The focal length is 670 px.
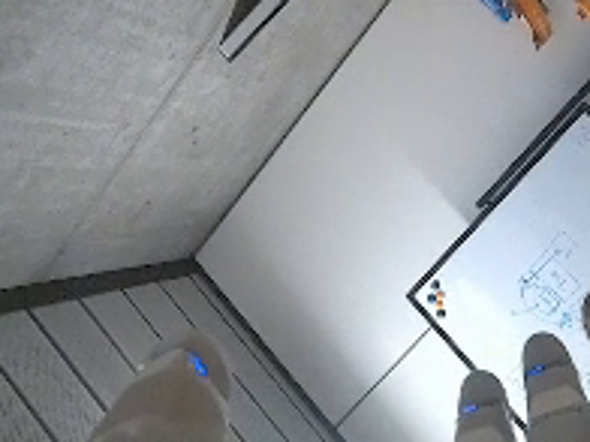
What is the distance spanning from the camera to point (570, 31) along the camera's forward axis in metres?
2.151

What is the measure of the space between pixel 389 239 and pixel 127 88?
106.5cm

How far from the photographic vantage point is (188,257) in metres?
2.821

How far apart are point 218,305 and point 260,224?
13.33 inches

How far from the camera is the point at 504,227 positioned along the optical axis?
78.80 inches

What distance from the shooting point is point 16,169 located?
1738 mm

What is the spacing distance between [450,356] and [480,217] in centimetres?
56.6

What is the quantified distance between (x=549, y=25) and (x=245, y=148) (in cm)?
111.9

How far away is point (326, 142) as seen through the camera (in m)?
2.556

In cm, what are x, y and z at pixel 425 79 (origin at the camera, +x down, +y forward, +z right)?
(-45.7, 237.6, 48.1)

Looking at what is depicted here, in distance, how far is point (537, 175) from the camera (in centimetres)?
195.2

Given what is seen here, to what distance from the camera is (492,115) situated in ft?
7.452

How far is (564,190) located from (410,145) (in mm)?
642

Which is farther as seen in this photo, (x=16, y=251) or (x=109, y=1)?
(x=16, y=251)

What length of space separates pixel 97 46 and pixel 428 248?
127.8 centimetres

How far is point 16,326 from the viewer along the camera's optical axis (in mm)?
1983

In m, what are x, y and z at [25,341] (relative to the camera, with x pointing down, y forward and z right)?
(0.319, 1.975, -0.737)

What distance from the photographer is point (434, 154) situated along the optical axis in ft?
7.767

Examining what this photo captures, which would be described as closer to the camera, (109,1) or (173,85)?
(109,1)

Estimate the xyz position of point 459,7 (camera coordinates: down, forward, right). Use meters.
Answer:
(-0.675, 2.318, 0.584)
